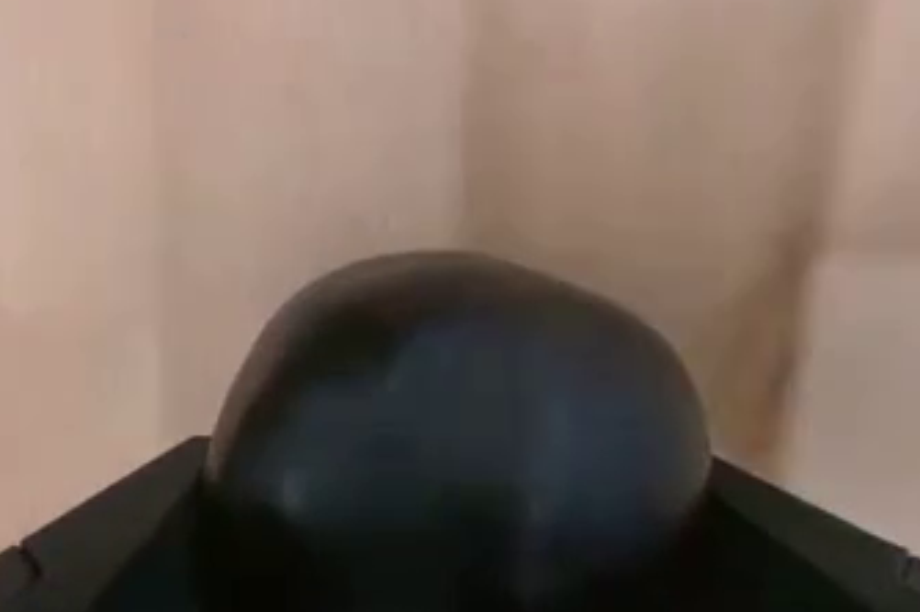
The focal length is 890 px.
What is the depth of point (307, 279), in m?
0.130
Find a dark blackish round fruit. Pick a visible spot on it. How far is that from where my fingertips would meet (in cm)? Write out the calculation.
Where the fingertips would meet: at (451, 471), depth ≈ 10.9 cm
Dark blackish round fruit: at (461, 461), depth ≈ 7.9 cm
Ahead = object depth - fingertip depth = 7.9 - 10.9 = -3.0 cm
Right of the fingertips ≈ -0.2 cm
Down from the fingertips ≈ -0.6 cm
Straight-line distance = √(ahead² + right² + down²) = √((-3.0)² + (-0.2)² + (-0.6)²) = 3.1 cm
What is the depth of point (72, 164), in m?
0.137
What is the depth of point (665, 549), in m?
0.082
